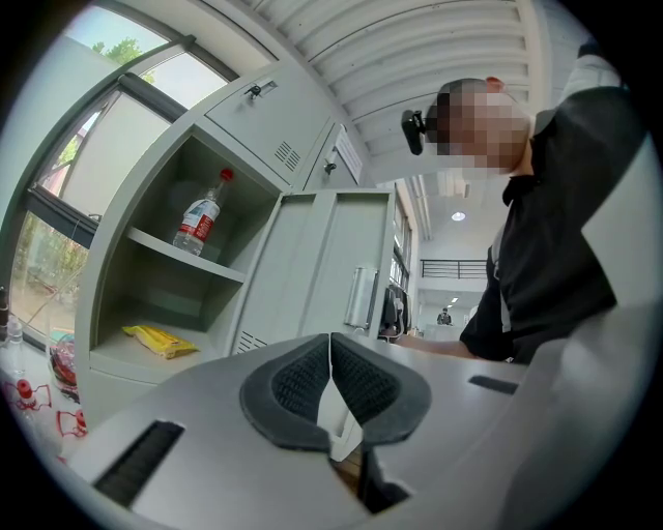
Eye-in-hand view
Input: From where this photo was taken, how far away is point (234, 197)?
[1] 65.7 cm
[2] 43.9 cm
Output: 2
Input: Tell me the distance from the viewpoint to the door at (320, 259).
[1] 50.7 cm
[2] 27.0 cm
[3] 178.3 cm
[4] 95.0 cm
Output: 2
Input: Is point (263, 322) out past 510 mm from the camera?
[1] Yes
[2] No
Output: 2
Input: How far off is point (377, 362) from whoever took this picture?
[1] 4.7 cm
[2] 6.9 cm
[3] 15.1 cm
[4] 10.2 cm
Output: 2
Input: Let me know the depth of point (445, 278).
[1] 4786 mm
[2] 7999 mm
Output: 1
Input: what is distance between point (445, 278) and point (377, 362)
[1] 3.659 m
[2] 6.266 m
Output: 2
